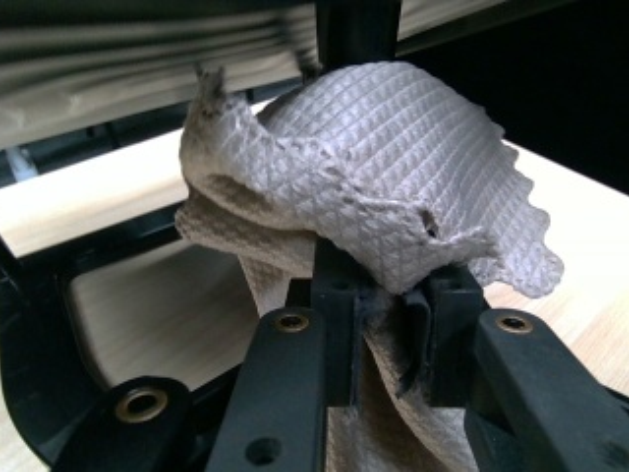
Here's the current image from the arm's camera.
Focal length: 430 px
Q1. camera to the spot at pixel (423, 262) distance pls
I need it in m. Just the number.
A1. 0.088

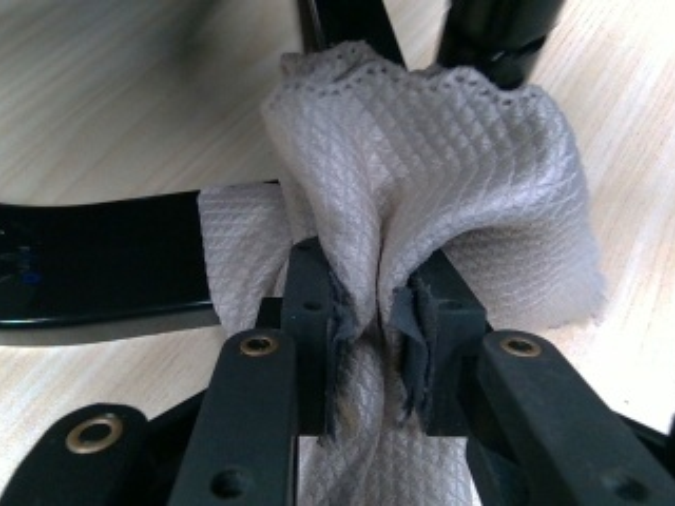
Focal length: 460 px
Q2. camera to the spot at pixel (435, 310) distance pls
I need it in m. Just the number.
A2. 0.074

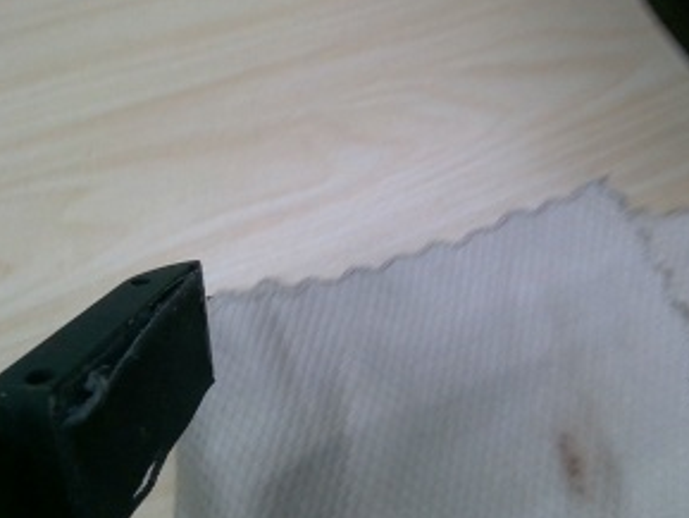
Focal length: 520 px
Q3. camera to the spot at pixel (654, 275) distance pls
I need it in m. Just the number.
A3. 0.156

